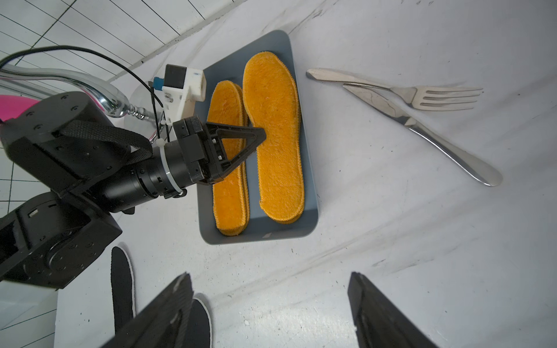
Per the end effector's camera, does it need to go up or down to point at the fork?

up

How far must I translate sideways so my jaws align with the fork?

right by 180 mm

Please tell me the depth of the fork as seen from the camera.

223 mm

